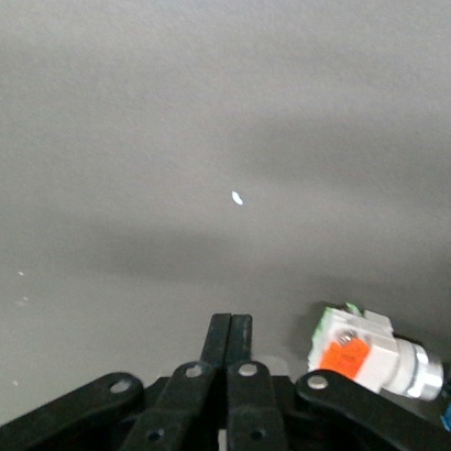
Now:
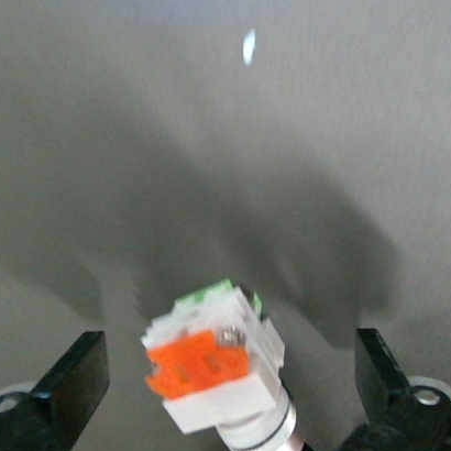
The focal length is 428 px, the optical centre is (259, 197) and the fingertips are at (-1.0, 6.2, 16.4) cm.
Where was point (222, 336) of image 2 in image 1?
[341, 340]
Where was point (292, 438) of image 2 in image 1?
[429, 365]
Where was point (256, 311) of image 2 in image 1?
[355, 312]
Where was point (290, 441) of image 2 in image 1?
[430, 367]
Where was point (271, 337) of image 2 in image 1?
[373, 319]
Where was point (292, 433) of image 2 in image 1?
[428, 362]
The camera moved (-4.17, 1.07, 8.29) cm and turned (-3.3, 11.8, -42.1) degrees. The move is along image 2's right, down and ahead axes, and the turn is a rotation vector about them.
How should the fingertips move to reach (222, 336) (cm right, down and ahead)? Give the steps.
In image 1: (341, 340)
Lens distortion: small
With the camera's turn undone = (341, 340) rotated by (3.3, -11.8, 42.1) degrees = (152, 303)
Shift in x = 152 - 222 = -70 px
Pixels from centre = 152 - 259 = -107 px
Depth = (focal length * move right - pixels from centre * move ahead) / shift = (428 * (-4.17) - (-107) * 8.29) / (-70) = (-1784.76 - (-887.03)) / (-70) = -897.73 / (-70) = 12.8 cm
Right of the camera = (x - centre x) * depth / focal length = (222 - 259) * 12.8 / 428 = -1.1 cm
Down from the camera = (y - centre y) * depth / focal length = (336 - 197) * 12.8 / 428 = 4.2 cm
From the fingertips = (right, down, depth) - fingertips = (-1.1, 4.2, 12.8) - (-1.0, 6.2, 16.4) = (-0.1, -2.0, -3.6) cm
If I closed now, would that point be between the fingertips? no
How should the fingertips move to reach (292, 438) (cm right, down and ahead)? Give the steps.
In image 1: (429, 365)
Lens distortion: small
With the camera's turn undone = (429, 365) rotated by (3.3, -11.8, 42.1) degrees = (201, 371)
Shift in x = 201 - 292 = -91 px
Pixels from centre = 201 - 259 = -58 px
Depth = (focal length * move right - pixels from centre * move ahead) / shift = (428 * (-4.17) - (-58) * 8.29) / (-91) = (-1784.76 - (-480.82)) / (-91) = -1303.94 / (-91) = 14.3 cm
Right of the camera = (x - centre x) * depth / focal length = (292 - 259) * 14.3 / 428 = 1.1 cm
Down from the camera = (y - centre y) * depth / focal length = (438 - 197) * 14.3 / 428 = 8.1 cm
From the fingertips = (right, down, depth) - fingertips = (1.1, 8.1, 14.3) - (-1.0, 6.2, 16.4) = (2.1, 1.9, -2.1) cm
If I closed now, would that point be between the fingertips? maybe
